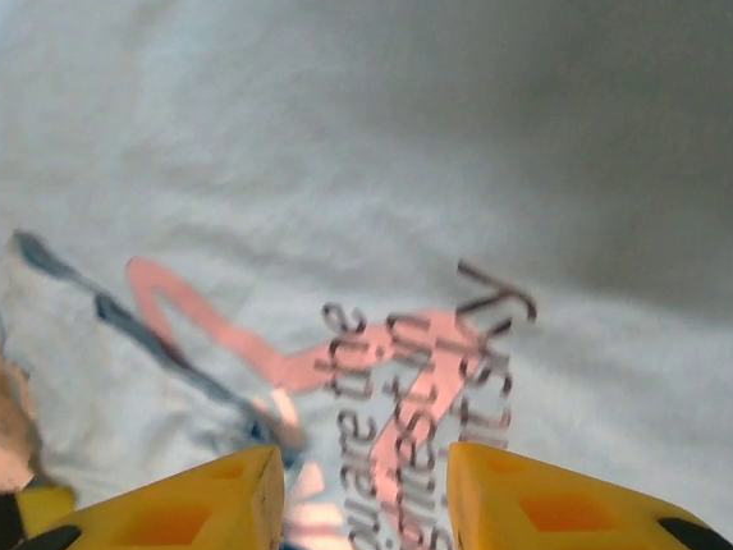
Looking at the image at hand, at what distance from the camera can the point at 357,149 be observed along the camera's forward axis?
0.411 feet

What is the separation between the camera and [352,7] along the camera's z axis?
4.43 inches

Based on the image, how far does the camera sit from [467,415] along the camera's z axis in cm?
13.9

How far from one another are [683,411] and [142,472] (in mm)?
243

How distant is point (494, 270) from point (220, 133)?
0.087m

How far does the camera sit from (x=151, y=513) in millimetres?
69

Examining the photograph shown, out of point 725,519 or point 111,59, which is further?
point 111,59

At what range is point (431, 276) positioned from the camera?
0.129 metres

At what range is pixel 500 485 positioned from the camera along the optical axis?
7.3cm

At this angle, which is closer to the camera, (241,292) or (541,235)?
(541,235)

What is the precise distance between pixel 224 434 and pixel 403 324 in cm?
10.6

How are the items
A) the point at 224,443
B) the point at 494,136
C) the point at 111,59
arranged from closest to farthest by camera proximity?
the point at 494,136, the point at 111,59, the point at 224,443

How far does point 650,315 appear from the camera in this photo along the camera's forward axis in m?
0.106

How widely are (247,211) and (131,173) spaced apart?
0.170ft

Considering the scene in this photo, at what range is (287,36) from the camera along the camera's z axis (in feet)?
0.404

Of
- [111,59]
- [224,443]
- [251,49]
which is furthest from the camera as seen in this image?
[224,443]

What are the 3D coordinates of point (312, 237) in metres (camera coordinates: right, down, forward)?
(-0.015, -0.011, 0.143)

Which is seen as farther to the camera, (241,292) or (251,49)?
(241,292)

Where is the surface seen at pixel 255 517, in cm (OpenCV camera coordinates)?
(-1.6, 3.5, 7.1)

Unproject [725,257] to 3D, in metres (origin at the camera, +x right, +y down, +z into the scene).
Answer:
(0.069, -0.003, 0.096)

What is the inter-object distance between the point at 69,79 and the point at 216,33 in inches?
2.80

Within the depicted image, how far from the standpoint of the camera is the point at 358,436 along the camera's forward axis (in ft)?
0.538
